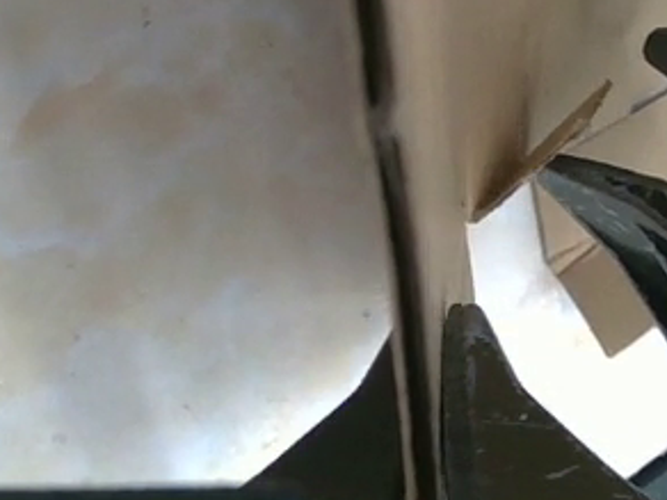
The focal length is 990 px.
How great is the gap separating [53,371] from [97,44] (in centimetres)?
6.5

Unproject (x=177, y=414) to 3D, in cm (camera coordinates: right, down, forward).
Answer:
(-3.3, 3.6, 22.4)

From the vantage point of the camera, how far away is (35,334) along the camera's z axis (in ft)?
0.656

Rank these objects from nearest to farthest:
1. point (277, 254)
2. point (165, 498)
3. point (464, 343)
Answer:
point (165, 498) → point (464, 343) → point (277, 254)

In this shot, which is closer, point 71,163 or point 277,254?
point 71,163

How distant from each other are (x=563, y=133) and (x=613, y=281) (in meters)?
0.058

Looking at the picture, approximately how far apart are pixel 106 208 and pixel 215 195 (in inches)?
0.92

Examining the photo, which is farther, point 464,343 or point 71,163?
point 71,163

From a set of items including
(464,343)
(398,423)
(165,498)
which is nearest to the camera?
(165,498)

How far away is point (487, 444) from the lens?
9.2cm

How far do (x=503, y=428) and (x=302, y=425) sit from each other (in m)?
0.152

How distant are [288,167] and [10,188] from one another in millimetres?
59

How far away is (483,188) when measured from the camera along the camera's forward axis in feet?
0.813

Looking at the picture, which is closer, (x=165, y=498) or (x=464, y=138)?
(x=165, y=498)

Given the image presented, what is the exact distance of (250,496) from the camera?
0.117ft

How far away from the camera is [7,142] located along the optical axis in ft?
0.608

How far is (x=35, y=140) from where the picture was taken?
0.188 meters

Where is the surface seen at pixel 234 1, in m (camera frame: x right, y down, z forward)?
(-0.020, -0.050, 0.200)

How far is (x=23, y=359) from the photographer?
20.0 centimetres

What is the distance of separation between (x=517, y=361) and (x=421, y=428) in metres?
0.186

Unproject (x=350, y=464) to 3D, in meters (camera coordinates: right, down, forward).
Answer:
(0.002, 0.019, 0.088)

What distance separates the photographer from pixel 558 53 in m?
0.249

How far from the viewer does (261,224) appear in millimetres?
220
